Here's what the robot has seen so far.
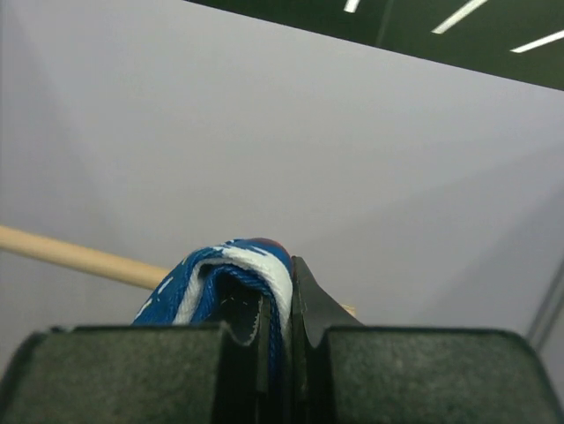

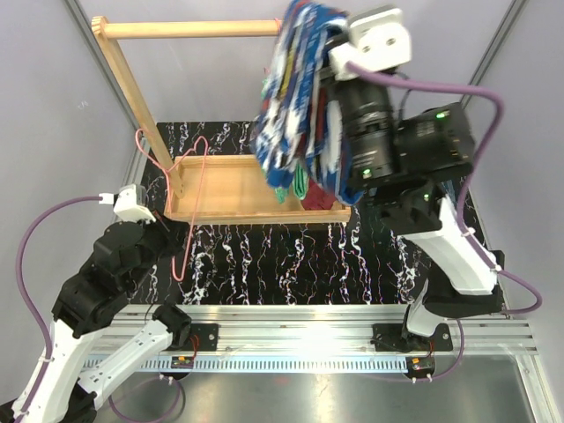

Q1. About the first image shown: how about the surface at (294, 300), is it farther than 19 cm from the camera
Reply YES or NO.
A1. NO.

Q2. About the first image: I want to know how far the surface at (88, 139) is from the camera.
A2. The camera is 69.3 cm from the surface at (88, 139).

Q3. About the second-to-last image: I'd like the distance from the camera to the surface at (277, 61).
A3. 62.0 cm, roughly.

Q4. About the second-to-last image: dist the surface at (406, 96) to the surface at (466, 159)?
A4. Looks like 16.0 cm.

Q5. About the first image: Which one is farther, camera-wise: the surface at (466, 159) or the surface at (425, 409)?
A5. The surface at (466, 159) is the more distant one.

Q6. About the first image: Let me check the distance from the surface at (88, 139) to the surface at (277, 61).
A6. The distance is about 41.0 cm.

